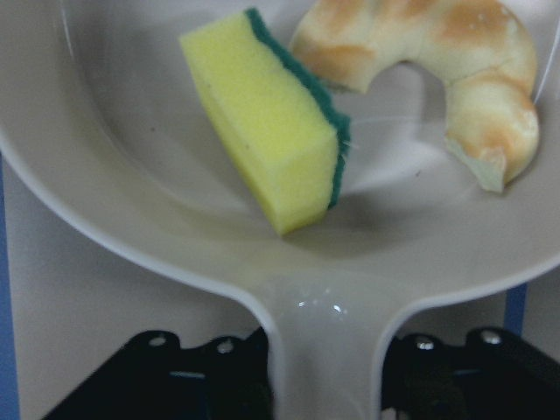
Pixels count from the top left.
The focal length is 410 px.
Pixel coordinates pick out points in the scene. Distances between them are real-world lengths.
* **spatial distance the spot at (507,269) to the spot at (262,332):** 8.5 centimetres.
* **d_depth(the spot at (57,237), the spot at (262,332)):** 6.4 centimetres.
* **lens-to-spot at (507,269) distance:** 13.8 centimetres.
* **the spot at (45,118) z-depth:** 13.6 centimetres.
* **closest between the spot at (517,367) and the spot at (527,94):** The spot at (517,367).
